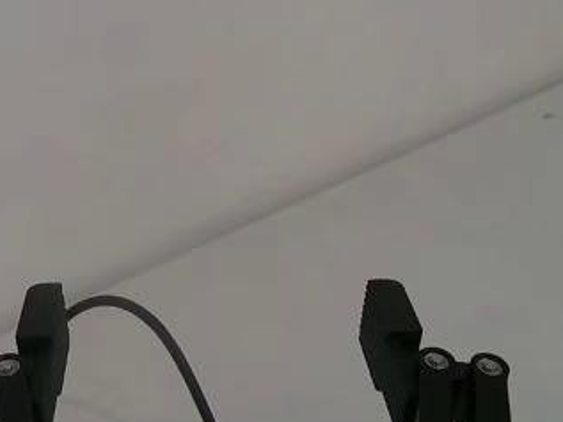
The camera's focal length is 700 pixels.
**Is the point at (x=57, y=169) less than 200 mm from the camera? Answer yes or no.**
No

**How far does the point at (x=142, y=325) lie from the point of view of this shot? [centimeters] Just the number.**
41.2

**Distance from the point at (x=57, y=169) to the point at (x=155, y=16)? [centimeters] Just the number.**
10.5

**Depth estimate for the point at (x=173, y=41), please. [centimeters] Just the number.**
41.1

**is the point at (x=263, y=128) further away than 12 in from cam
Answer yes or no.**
Yes

